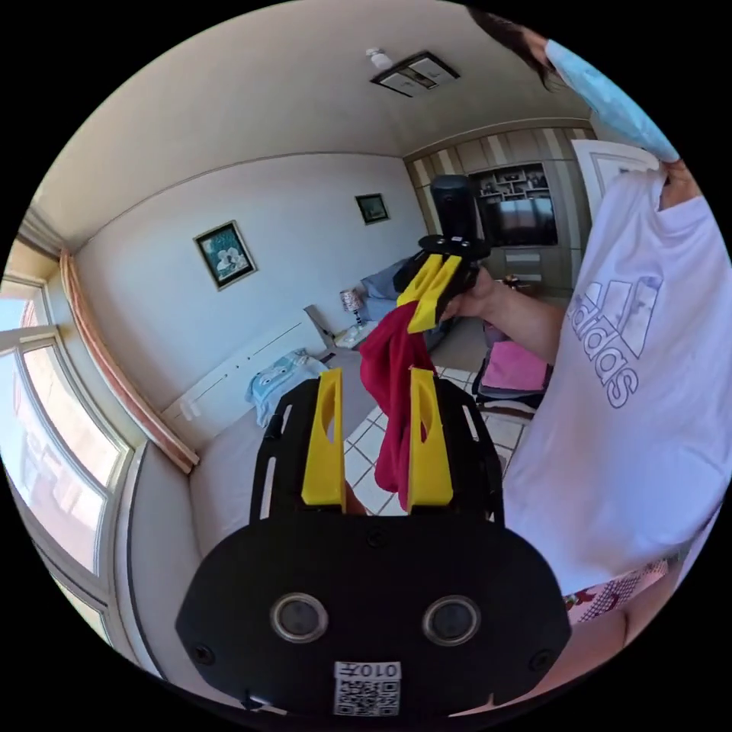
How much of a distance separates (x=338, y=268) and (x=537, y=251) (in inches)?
166.92

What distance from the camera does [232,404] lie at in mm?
2434

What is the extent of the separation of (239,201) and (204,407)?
2801 mm

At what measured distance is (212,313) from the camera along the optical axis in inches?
87.07

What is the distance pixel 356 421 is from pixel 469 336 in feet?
8.61

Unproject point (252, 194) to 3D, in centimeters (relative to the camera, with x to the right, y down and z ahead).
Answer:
(-163.4, -250.7, 212.5)

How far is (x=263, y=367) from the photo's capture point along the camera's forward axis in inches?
104.46

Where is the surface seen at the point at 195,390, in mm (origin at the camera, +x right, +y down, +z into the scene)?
(-2154, 229, 2153)

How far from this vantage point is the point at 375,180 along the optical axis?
3.37 meters

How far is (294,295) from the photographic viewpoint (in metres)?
2.90

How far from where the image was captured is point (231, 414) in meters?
2.42

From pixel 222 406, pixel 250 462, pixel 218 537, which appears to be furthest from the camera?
pixel 222 406

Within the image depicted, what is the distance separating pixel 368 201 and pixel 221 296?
3231 millimetres

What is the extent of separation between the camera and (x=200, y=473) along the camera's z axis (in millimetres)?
1812

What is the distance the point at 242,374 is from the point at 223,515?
1.73 meters

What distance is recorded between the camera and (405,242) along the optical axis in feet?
13.67

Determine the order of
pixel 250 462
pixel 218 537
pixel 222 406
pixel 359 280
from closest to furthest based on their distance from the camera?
pixel 218 537
pixel 250 462
pixel 222 406
pixel 359 280

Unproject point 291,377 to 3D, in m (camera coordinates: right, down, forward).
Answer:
(-0.898, 0.055, 2.415)

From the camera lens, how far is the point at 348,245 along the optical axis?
332.0 cm

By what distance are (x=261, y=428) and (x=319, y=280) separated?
228.9 cm

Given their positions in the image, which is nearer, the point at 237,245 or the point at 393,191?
the point at 237,245

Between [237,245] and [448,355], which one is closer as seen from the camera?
[237,245]
